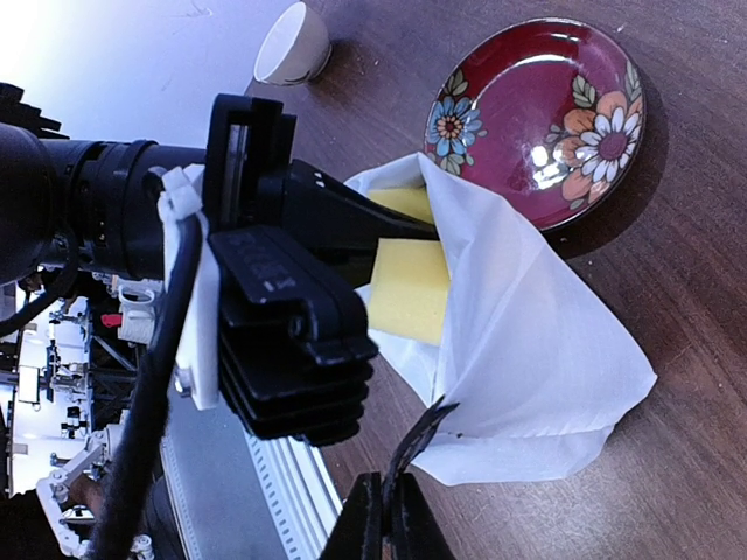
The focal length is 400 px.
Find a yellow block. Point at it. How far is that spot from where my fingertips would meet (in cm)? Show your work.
Where the fingertips would meet: pixel (385, 489), depth: about 9.2 cm
Yellow block: pixel (411, 273), depth: about 15.0 cm
Forward = object depth - fingertip depth = 15.0 - 9.2 = 5.8 cm
Right of the fingertips: about 1.0 cm
Down from the fingertips: about -5.6 cm
Distance = sqrt(forward^2 + right^2 + down^2) = sqrt(5.8^2 + 1.0^2 + (-5.6)^2) = 8.1 cm
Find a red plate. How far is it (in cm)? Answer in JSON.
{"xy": [535, 119], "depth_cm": 22.8}
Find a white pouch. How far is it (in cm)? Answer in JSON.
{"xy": [515, 286], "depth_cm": 12.2}
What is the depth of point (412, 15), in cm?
34.6
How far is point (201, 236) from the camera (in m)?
0.074
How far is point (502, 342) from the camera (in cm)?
11.3
